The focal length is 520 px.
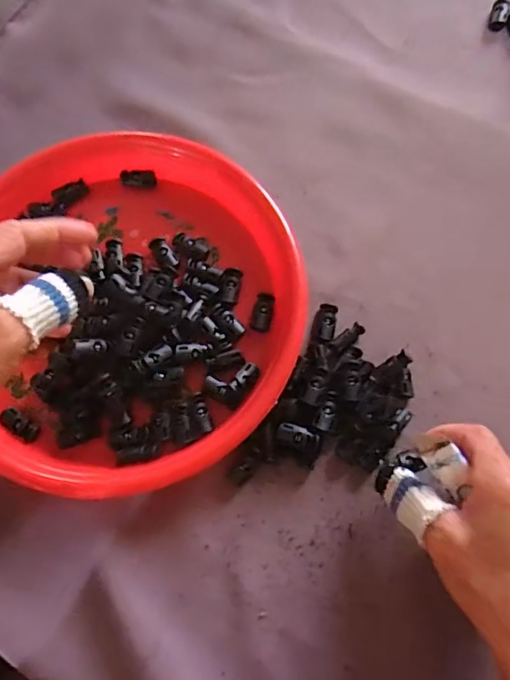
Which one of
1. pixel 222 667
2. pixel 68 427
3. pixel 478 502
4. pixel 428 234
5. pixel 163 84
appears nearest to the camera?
pixel 478 502

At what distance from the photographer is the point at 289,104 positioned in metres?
0.43

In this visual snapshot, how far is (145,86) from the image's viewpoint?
437mm

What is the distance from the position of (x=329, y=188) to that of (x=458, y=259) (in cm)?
11.2

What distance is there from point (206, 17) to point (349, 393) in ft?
1.14

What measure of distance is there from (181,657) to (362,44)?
48.0 centimetres

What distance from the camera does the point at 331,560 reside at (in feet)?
1.07

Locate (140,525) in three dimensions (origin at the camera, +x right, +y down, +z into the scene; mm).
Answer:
(-74, 119, 330)

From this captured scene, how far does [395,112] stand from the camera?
0.42 meters

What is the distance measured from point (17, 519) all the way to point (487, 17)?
541 millimetres

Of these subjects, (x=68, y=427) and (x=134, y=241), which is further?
(x=134, y=241)

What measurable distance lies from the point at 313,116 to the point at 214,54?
0.10m

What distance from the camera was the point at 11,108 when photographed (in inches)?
17.00

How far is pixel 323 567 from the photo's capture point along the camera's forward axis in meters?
0.32

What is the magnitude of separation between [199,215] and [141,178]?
0.06 meters

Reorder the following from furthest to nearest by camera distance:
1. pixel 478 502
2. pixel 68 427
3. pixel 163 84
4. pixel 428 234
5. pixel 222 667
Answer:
pixel 163 84, pixel 428 234, pixel 68 427, pixel 222 667, pixel 478 502

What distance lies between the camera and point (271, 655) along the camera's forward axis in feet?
1.02

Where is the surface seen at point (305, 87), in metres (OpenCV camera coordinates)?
(0.042, -0.212, 0.434)

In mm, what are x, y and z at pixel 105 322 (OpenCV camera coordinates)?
(-100, -12, 347)

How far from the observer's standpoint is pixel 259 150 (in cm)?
41.9

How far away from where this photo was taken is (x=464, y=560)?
10.11 inches

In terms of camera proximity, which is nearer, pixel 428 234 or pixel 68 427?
pixel 68 427

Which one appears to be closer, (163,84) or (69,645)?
(69,645)
